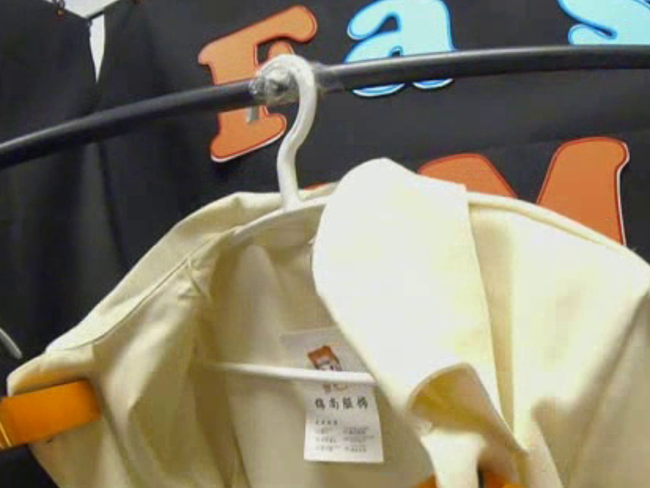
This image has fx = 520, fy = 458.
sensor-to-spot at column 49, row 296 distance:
1085 millimetres
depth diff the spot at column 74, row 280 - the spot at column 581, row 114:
353 millimetres
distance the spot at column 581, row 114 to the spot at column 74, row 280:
1126 millimetres
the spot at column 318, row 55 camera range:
956 millimetres
